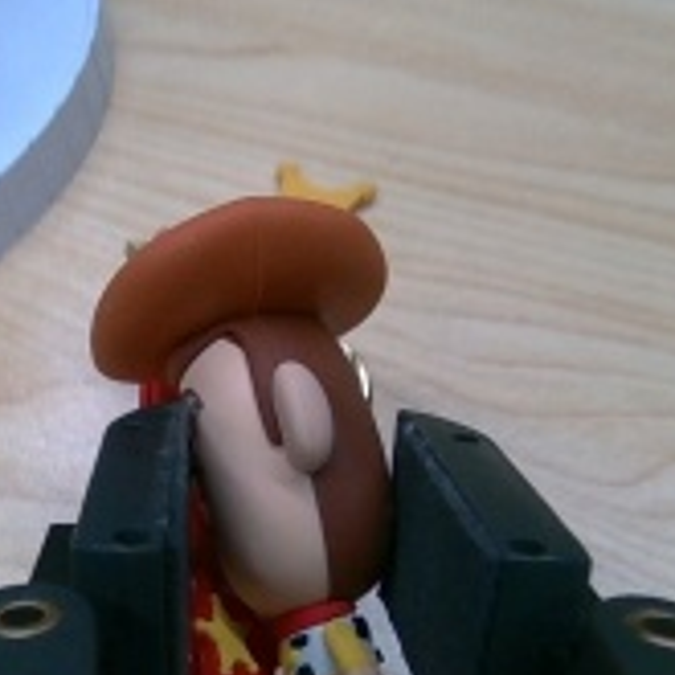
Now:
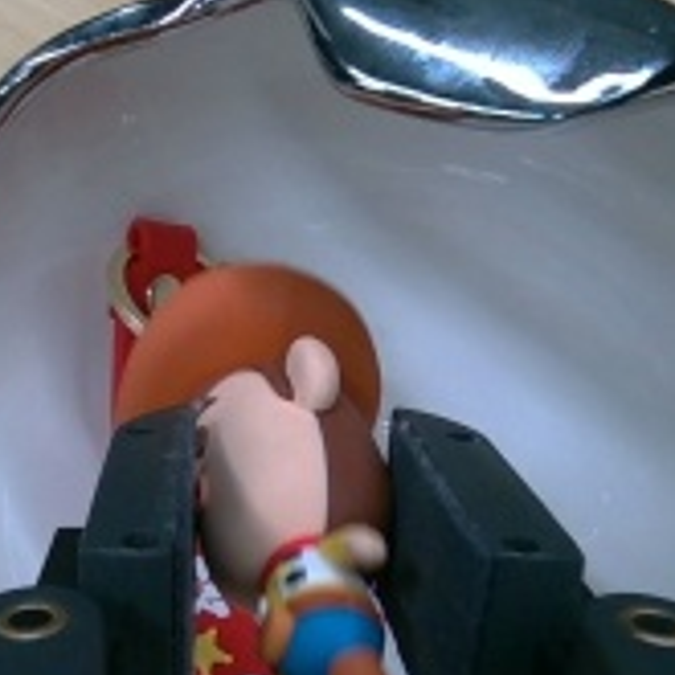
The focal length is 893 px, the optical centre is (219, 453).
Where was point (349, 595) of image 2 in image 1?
moved
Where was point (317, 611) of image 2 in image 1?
moved
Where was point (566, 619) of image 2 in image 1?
on the gripper
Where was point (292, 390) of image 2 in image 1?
moved
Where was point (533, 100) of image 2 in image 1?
out of view
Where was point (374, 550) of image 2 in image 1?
moved
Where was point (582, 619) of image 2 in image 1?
on the gripper
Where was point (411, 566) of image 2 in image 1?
on the gripper
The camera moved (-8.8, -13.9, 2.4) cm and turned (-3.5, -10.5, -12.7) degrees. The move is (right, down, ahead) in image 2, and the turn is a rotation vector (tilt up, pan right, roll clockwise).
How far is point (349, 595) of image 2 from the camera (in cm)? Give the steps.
Same point in image 1: it moved, so can't triangulate
Estimated depth ~ 9.0 cm
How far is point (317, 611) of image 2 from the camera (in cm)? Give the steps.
Same point in image 1: it moved, so can't triangulate
Estimated depth ~ 8.8 cm
